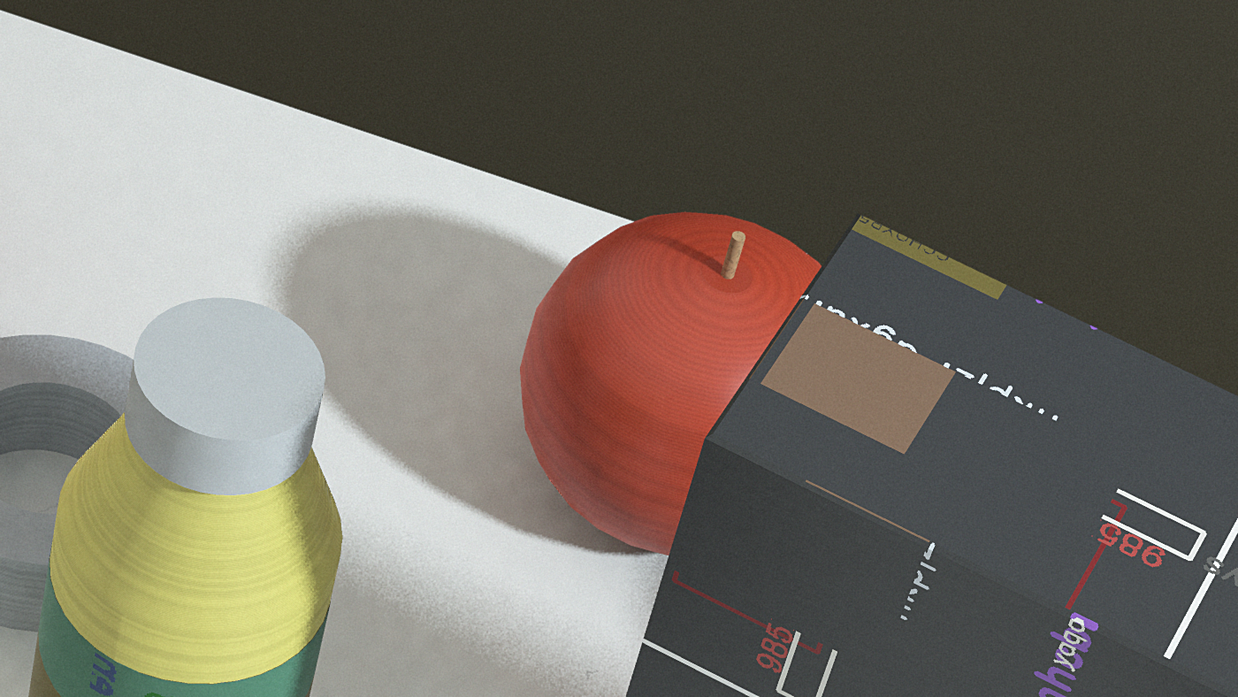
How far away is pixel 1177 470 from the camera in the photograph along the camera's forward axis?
656mm

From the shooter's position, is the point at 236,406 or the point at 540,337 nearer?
the point at 236,406

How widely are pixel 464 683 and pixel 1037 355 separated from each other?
0.189 metres

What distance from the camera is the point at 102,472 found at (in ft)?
2.319

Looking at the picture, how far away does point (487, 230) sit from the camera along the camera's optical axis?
901 millimetres

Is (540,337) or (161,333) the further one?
(540,337)

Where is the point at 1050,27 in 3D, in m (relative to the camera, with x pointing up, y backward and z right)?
(0.085, -1.180, 0.114)

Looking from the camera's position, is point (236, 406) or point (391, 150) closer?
point (236, 406)

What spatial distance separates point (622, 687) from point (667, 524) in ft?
0.105

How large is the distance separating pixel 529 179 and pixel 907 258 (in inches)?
23.53

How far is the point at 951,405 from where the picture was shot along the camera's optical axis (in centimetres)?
65.6

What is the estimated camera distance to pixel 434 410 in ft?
2.837

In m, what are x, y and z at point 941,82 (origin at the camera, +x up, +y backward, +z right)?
(0.072, -1.203, 0.087)

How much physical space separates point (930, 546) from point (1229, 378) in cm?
62.5

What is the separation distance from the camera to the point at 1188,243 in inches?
47.97

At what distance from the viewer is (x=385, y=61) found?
4.105ft

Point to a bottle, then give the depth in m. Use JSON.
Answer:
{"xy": [197, 521], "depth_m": 0.698}

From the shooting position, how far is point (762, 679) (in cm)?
67.0
